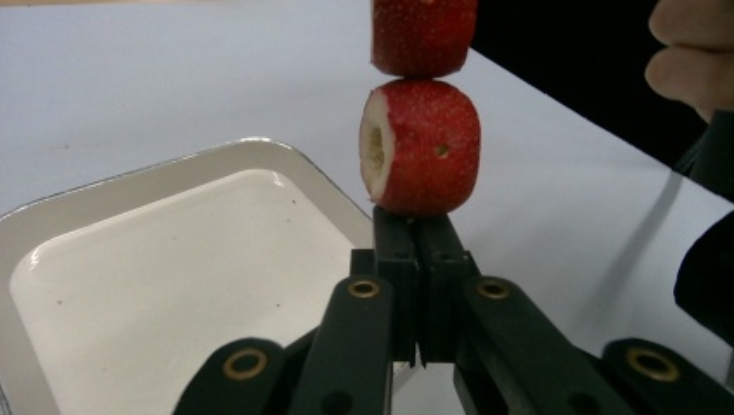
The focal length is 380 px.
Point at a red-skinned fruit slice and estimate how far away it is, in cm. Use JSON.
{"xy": [419, 128], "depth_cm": 8.6}
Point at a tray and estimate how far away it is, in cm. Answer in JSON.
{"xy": [179, 258], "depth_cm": 17.5}
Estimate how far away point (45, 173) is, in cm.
19.1
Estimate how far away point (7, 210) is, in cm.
17.3
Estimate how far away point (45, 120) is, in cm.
21.6
